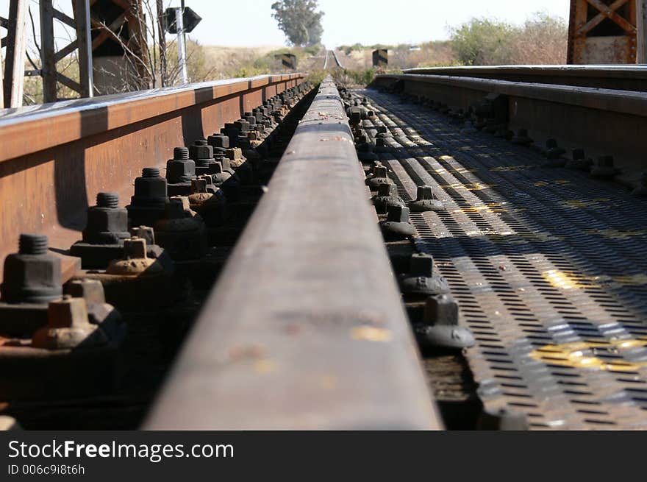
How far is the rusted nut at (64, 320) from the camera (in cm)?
202.0
